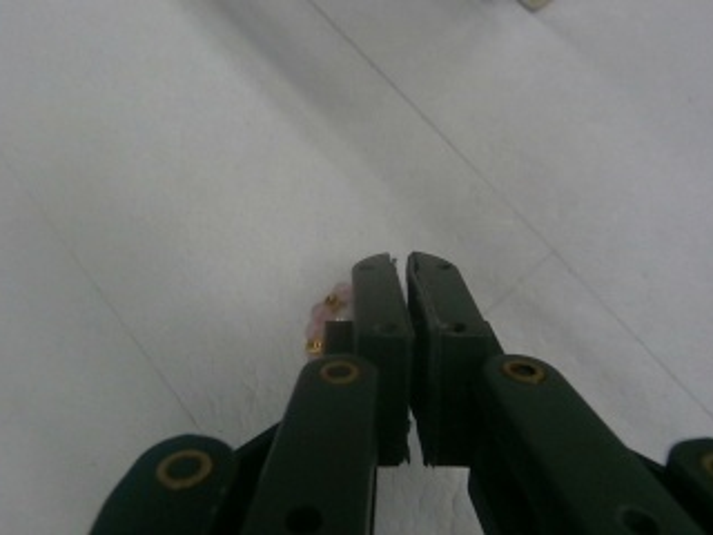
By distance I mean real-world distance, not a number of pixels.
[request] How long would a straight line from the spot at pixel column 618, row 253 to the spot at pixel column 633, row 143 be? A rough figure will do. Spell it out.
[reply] thirty-one millimetres
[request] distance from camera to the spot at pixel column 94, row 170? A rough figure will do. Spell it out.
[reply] one hundred twenty-five millimetres
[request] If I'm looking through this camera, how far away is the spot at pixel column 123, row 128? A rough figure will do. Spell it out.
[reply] one hundred twenty-seven millimetres
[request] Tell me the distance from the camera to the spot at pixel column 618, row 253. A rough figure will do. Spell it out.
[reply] one hundred twenty-one millimetres
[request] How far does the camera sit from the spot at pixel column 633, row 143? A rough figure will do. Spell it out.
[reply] one hundred twenty-eight millimetres
